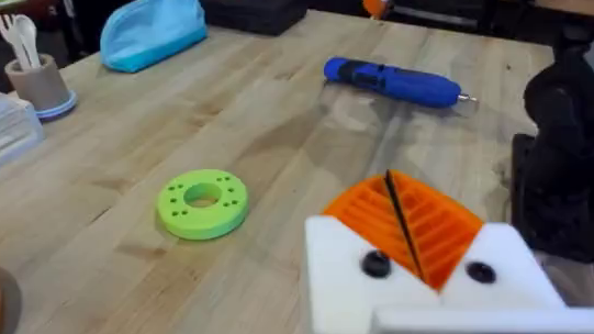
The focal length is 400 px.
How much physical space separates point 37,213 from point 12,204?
0.034m

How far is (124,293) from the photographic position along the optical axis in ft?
1.069

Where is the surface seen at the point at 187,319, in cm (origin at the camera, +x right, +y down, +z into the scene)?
(-8.6, 11.9, 31.0)

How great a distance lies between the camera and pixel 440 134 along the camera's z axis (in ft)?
1.760

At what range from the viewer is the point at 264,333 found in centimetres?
30.4

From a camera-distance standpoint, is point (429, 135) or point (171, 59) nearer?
point (429, 135)

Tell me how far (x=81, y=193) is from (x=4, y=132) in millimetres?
141

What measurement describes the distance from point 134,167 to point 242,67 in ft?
0.982

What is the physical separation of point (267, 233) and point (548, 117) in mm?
273

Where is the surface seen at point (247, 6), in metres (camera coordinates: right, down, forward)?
(-0.097, -0.313, 0.778)

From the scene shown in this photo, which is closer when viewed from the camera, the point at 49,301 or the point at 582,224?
the point at 49,301

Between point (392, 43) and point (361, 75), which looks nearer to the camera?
point (361, 75)

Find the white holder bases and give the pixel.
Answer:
(421,286)

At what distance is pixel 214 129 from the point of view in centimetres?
52.8

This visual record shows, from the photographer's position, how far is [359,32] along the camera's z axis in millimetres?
837

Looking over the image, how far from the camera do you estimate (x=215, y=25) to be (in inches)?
33.03

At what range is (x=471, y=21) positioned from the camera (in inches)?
65.99

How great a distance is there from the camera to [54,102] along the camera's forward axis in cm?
52.6
